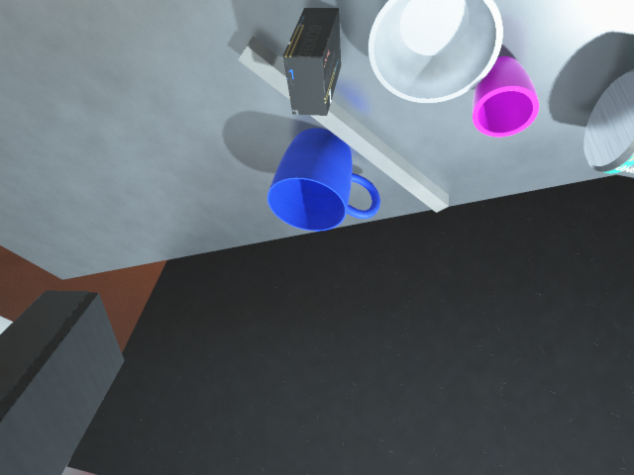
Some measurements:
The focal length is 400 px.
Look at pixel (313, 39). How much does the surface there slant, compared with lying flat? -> 90°.
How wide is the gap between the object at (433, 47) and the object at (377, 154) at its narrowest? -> 3.0 in.
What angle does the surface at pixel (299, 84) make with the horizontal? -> 0°.
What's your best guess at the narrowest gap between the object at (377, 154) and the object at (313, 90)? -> 0.6 in.
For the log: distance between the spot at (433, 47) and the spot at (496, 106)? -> 3.1 in.
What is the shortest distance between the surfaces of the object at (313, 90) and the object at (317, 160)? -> 2.8 in.
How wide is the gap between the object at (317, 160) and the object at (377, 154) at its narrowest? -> 0.3 in.
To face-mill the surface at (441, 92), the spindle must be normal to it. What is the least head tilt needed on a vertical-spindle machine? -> 84°.
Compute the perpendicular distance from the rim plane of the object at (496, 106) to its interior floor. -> 2.2 in.
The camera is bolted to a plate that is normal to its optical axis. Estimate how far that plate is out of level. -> 56°.
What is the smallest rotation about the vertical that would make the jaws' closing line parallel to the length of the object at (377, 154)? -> 39°.
